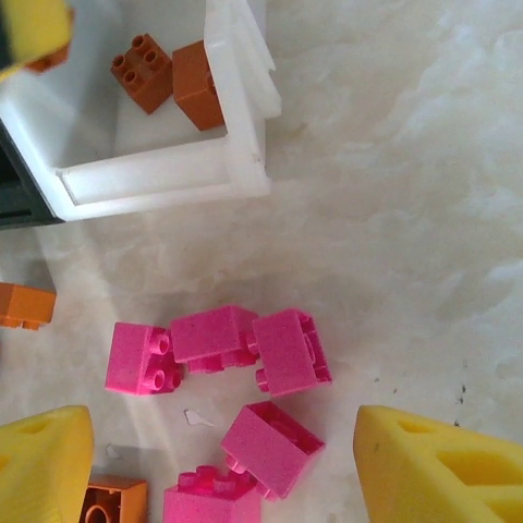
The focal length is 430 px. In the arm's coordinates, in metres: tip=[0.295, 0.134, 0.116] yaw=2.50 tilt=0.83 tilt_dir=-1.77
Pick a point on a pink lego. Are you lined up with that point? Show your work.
Pink lego: pixel (266, 444)
Where the gripper would land if lowered straight down: (328, 408)
Offset right in the image ≈ -0.017 m
Offset up in the image ≈ -0.012 m
Image right, in the arm's axes = (cos(yaw), sin(yaw)) = (cos(2.50), sin(2.50)) = (-0.801, 0.598)
Image up, in the arm's axes = (-sin(yaw), cos(yaw)) = (-0.598, -0.801)
Move = offset right × image right + offset up × image up = -0.017 × (-0.801, 0.598) + (-0.012) × (-0.598, -0.801) = (0.021, -0.001) m
New position = tip + move = (0.295, 0.134) + (0.021, -0.001) = (0.316, 0.133) m
Distance to move = √(0.021² + (-0.001)²) = 0.021 m
Lined up (within 0.02 m)? 0.021 ≥ 0.02, so no
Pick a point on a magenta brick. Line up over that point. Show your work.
Magenta brick: pixel (284, 340)
Where the gripper would land if lowered straight down: (328, 408)
Offset right in the image ≈ -0.008 m
Offset up in the image ≈ 0.027 m
Image right, in the arm's axes = (cos(yaw), sin(yaw)) = (cos(2.50), sin(2.50)) = (-0.801, 0.598)
Image up, in the arm's axes = (-sin(yaw), cos(yaw)) = (-0.598, -0.801)
Move = offset right × image right + offset up × image up = -0.008 × (-0.801, 0.598) + 0.027 × (-0.598, -0.801) = (-0.010, -0.026) m
New position = tip + move = (0.295, 0.134) + (-0.010, -0.026) = (0.285, 0.108) m
Distance to move = √((-0.010)² + (-0.026)²) = 0.028 m
Lined up before moving (within 0.02 m)? 0.028 ≥ 0.02, so no
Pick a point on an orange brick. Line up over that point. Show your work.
Orange brick: pixel (4, 304)
Where the gripper would land if lowered straight down: (328, 408)
Offset right in the image ≈ -0.166 m
Offset up in the image ≈ 0.054 m
Image right, in the arm's axes = (cos(yaw), sin(yaw)) = (cos(2.50), sin(2.50)) = (-0.801, 0.598)
Image up, in the arm's axes = (-sin(yaw), cos(yaw)) = (-0.598, -0.801)
Move = offset right × image right + offset up × image up = -0.166 × (-0.801, 0.598) + 0.054 × (-0.598, -0.801) = (0.101, -0.143) m
New position = tip + move = (0.295, 0.134) + (0.101, -0.143) = (0.396, -0.009) m
Distance to move = √(0.101² + (-0.143)²) = 0.175 m
Lined up before moving (within 0.02 m)? 0.175 ≥ 0.02, so no
